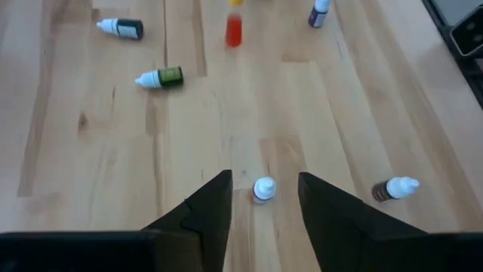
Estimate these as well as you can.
* **pre-approach TCP alignment for the green bottle at (160, 77):** Left 9.5 cm; up 2.9 cm
* **fingertip distance (the white-capped little bottle at (263, 188)):** 9.1 cm
* **the green bottle at (160, 77) distance along gripper axis:** 15.6 cm
